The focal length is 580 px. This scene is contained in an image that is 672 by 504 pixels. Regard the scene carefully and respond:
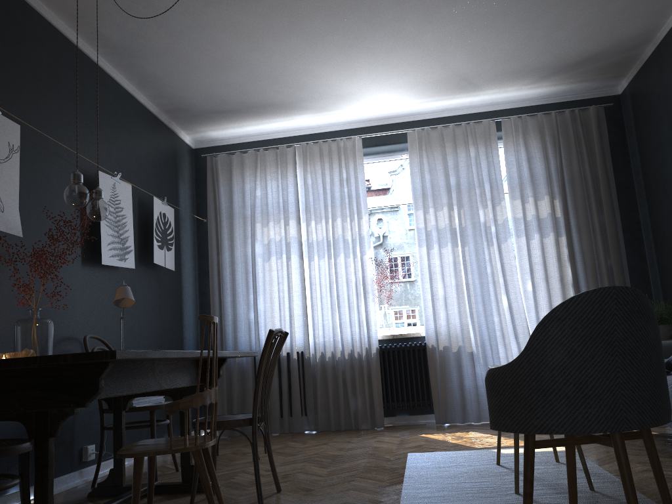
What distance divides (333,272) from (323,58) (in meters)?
1.94

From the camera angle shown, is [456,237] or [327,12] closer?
[327,12]

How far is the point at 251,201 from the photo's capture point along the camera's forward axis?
5.77 metres

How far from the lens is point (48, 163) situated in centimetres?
365

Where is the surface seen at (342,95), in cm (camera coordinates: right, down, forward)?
(6, -151, 529)

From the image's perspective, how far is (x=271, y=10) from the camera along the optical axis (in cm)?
394

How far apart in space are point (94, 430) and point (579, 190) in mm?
4439

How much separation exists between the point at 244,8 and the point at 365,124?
2220mm

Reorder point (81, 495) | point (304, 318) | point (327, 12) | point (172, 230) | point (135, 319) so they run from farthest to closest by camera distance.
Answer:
point (304, 318)
point (172, 230)
point (135, 319)
point (327, 12)
point (81, 495)

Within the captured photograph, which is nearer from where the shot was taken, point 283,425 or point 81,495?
point 81,495

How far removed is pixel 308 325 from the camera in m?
5.47

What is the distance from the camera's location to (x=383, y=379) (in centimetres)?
535

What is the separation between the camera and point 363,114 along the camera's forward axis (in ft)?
18.8

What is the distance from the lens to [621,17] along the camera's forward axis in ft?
14.2

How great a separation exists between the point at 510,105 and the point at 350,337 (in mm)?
2749

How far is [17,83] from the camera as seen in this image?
342cm

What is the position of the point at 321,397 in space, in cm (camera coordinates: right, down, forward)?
(-13, 126, 538)

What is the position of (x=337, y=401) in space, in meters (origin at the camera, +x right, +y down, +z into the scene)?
(0.02, 1.30, 5.36)

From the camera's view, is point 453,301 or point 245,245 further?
point 245,245

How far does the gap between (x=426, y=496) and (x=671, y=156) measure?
357 centimetres

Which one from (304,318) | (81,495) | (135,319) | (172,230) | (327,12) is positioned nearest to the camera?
(81,495)

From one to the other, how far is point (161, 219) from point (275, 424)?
214cm

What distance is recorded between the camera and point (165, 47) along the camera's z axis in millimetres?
4295
